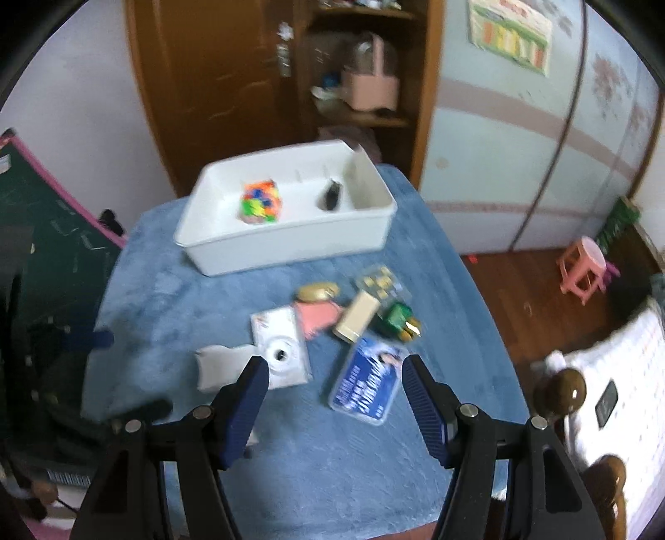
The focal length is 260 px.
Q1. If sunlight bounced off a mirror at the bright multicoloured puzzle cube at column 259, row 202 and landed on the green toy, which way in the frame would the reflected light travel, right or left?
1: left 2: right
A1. 2

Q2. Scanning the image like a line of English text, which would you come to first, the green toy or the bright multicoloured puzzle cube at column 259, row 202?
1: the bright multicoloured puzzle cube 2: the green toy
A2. 1

